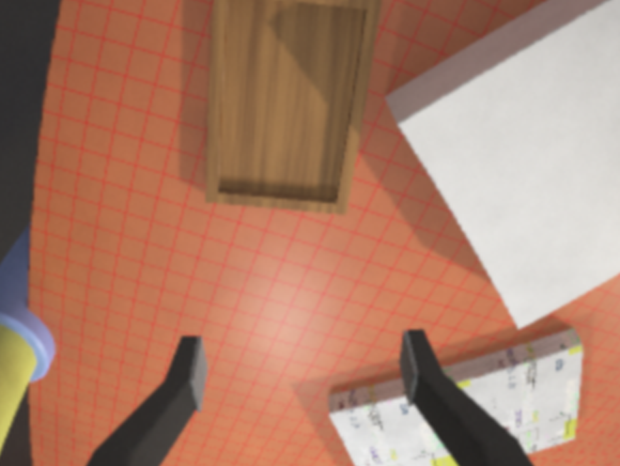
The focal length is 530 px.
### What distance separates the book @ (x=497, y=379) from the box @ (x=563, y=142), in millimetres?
About 233 mm.

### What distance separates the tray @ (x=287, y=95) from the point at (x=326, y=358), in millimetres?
About 229 mm.

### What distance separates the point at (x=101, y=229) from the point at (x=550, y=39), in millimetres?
About 318 mm.

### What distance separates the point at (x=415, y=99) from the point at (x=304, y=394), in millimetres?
About 291 mm.

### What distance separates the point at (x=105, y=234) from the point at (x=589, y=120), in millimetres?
About 331 mm.

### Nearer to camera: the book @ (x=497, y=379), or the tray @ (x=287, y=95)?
The tray.

